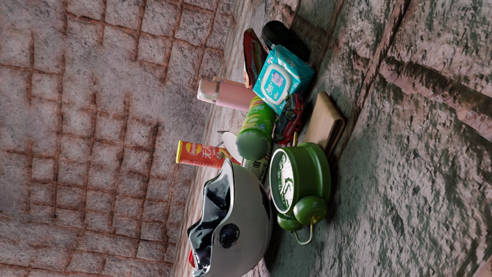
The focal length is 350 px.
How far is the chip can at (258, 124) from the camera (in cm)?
78.4
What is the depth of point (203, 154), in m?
1.06
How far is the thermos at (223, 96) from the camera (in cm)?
96.5
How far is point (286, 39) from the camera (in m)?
0.79
